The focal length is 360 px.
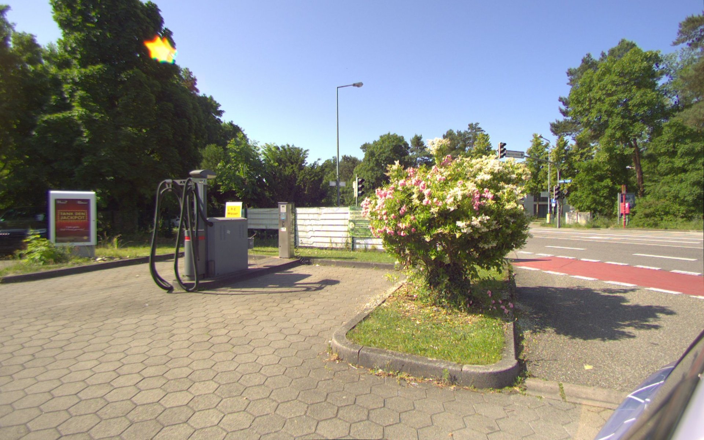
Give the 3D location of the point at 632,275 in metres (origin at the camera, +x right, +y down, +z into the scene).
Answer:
(6.15, 1.24, 7.85)

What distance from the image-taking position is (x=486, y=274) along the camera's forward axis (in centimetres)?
750

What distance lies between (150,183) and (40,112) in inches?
203

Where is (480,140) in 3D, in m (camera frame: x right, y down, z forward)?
(20.65, -11.22, 56.33)

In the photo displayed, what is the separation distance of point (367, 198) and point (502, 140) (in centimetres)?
2536

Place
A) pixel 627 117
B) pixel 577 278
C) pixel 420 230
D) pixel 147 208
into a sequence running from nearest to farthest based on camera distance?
pixel 420 230, pixel 577 278, pixel 627 117, pixel 147 208

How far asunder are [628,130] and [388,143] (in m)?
40.0

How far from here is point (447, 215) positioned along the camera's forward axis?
15.7 ft

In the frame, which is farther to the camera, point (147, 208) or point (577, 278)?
point (147, 208)

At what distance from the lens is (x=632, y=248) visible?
11.7 meters

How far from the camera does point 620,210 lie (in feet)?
104

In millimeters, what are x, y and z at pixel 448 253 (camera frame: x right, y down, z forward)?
(1511, 543, 5408)

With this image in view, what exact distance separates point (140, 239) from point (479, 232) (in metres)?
14.2

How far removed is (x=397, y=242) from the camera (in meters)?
5.40

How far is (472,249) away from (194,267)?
4630mm

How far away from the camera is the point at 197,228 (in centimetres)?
690

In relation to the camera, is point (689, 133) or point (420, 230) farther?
point (689, 133)

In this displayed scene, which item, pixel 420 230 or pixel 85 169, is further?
pixel 85 169

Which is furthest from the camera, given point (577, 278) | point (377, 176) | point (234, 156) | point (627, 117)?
point (377, 176)

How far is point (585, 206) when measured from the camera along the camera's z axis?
33442mm

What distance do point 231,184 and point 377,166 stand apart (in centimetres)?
5166

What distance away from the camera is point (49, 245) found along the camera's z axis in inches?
348

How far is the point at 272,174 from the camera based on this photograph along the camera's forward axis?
65.7 ft
